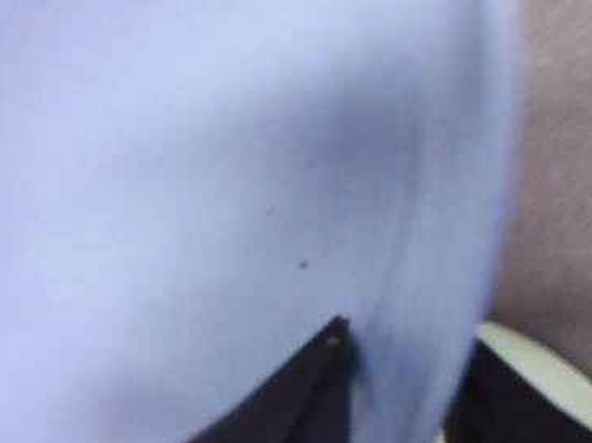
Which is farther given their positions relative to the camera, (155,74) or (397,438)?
(155,74)

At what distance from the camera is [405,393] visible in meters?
0.120

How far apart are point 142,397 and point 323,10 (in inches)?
3.48

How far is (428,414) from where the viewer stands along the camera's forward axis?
114 mm

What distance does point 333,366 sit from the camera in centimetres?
11.5

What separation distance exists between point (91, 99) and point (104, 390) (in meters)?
0.066

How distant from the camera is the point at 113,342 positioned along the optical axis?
0.167 m

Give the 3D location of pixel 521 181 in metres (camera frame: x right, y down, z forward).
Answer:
(0.100, -0.018, 0.315)

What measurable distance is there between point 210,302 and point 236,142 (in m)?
0.034

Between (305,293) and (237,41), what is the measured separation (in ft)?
0.185

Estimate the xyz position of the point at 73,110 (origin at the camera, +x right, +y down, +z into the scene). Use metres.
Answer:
(-0.051, -0.026, 0.179)

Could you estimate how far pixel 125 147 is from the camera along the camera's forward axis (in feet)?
0.564

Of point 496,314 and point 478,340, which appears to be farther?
point 496,314

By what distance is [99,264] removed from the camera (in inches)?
6.77

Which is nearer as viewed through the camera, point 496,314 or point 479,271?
point 479,271

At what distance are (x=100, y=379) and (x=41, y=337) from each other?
0.064ft

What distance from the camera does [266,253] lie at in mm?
152

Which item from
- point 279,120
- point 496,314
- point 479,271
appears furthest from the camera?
point 496,314

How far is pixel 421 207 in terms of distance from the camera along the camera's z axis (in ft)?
0.440

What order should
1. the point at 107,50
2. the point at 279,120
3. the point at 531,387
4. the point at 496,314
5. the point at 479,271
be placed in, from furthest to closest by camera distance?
the point at 496,314, the point at 107,50, the point at 279,120, the point at 479,271, the point at 531,387

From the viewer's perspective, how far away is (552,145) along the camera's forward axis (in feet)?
1.000

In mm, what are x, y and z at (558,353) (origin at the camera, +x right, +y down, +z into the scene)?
(113, 57, 306)
